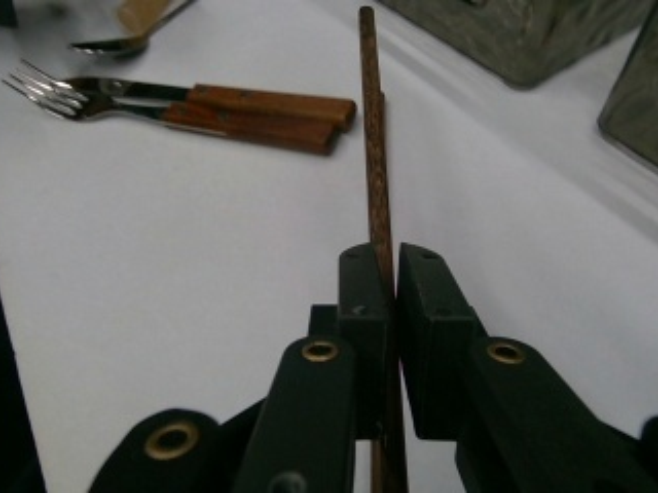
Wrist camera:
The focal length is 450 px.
Question: Which is the more faraway one, the point at (570, 331) or the point at (260, 99)?
A: the point at (570, 331) B: the point at (260, 99)
Answer: B

Question: The point at (385, 245) vs the point at (110, 231), which is nearer the lens?
A: the point at (385, 245) B: the point at (110, 231)
Answer: A

Question: What's the length of the vector from the point at (385, 245) to the point at (110, 231)?
A: 160 mm B: 288 mm
Answer: A

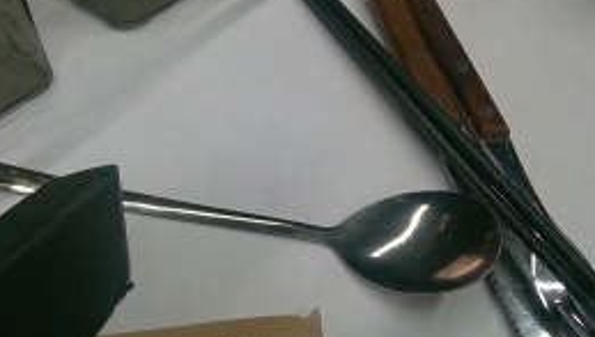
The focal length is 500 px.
Question: Which is the more faraway one, the point at (451, 280) or the point at (563, 221)?
A: the point at (563, 221) B: the point at (451, 280)
Answer: A

Question: The point at (538, 88) vs the point at (495, 324), which is nearer the lens?
A: the point at (538, 88) B: the point at (495, 324)
Answer: B

Question: What's the length of the vector from the point at (495, 324) to the point at (345, 234)?
A: 53 mm B: 28 mm
Answer: A

